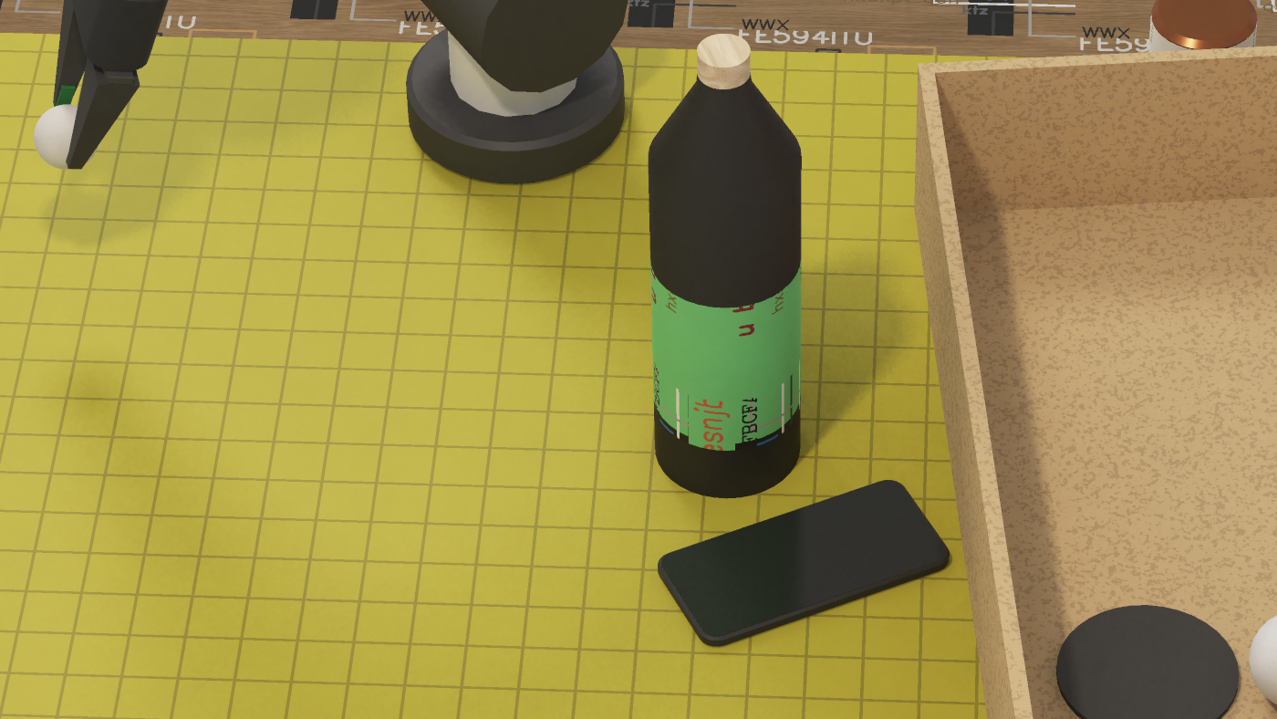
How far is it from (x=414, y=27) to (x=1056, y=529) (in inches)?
71.10

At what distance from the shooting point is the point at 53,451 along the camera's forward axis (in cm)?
298.7

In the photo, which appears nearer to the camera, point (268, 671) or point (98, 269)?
point (268, 671)

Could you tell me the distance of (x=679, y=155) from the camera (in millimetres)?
2790

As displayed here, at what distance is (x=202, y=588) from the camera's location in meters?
2.90

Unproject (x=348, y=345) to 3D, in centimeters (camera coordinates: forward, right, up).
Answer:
(305.0, -17.9, 0.9)

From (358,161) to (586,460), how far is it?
31.5 centimetres

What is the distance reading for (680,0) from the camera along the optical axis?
15.214 ft

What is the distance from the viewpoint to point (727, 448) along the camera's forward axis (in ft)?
9.57

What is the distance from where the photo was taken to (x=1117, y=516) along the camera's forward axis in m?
2.92

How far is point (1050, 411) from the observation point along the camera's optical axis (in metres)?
2.99

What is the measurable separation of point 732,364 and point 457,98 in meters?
0.38

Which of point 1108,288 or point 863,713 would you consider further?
point 1108,288

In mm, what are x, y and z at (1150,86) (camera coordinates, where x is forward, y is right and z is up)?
(3061, 318, 170)

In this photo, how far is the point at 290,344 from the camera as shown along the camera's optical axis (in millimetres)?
3052

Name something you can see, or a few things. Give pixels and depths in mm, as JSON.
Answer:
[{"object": "bottle", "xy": [725, 282], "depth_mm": 2826}, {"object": "coaster", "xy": [1147, 666], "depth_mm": 2830}]

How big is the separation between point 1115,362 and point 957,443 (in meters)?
0.16
